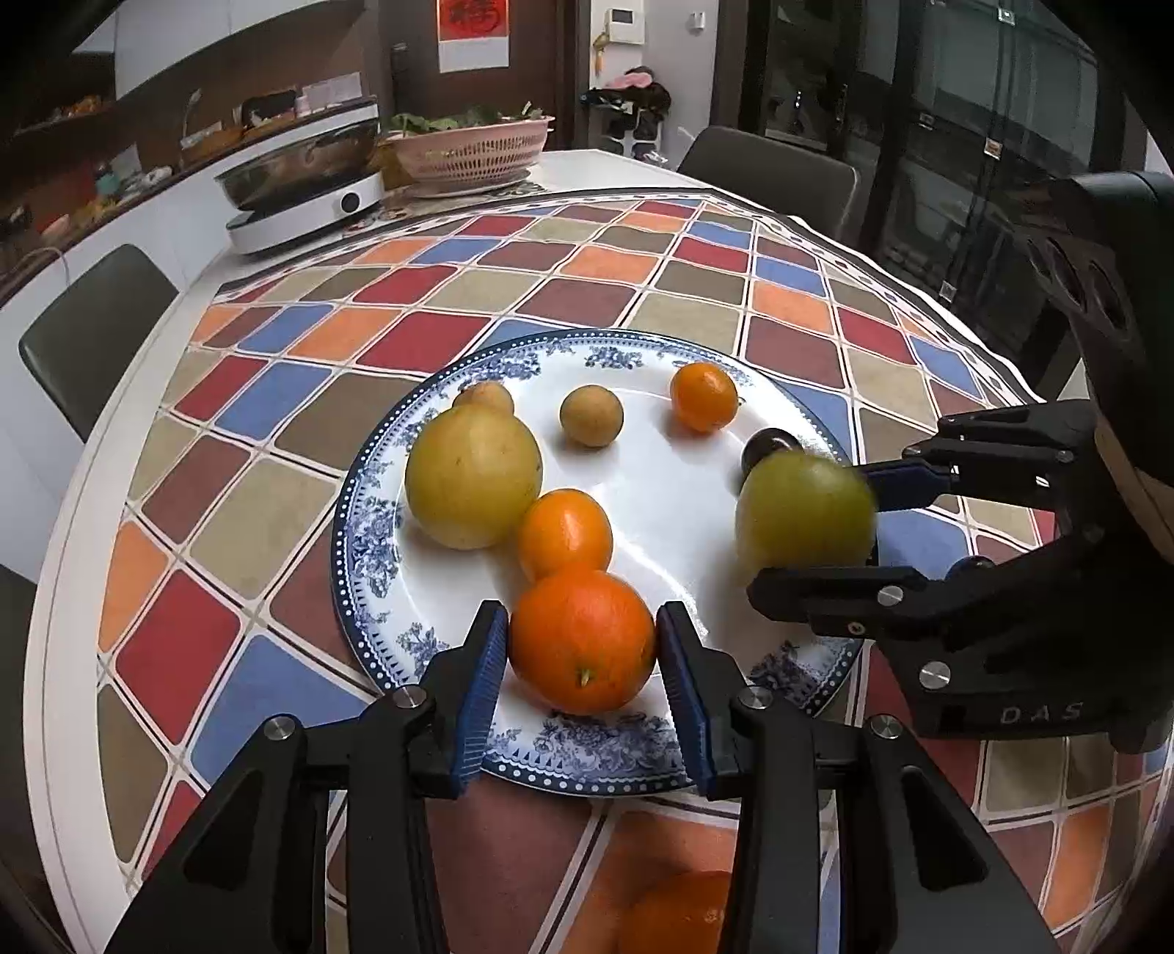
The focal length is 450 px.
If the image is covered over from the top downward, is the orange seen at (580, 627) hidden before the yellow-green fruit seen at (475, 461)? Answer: No.
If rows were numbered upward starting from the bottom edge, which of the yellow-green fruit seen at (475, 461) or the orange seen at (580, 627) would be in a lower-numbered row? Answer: The orange.
